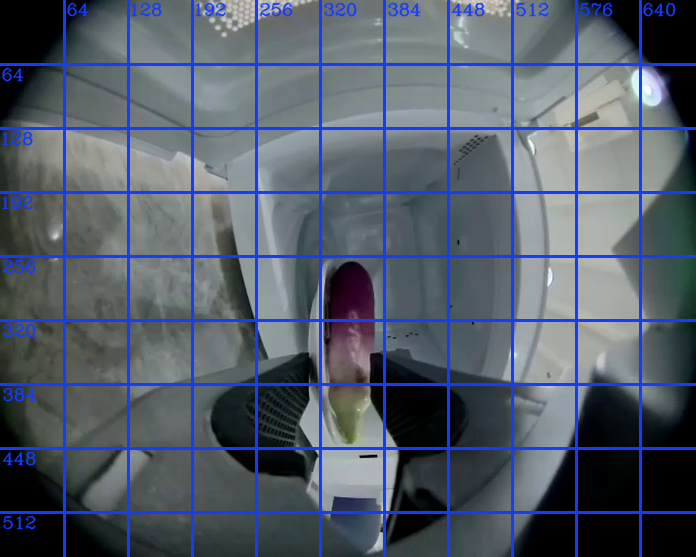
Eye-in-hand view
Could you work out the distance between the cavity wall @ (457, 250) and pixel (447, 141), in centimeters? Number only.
16
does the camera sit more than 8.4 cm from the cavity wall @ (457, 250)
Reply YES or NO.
YES
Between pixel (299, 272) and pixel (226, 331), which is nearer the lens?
pixel (226, 331)
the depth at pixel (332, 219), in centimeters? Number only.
34
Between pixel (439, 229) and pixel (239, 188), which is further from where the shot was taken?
pixel (439, 229)
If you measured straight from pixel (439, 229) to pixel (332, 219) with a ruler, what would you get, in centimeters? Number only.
21
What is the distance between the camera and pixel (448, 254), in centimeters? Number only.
24
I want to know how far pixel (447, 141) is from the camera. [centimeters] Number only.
9
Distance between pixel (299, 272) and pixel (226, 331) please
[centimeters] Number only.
7
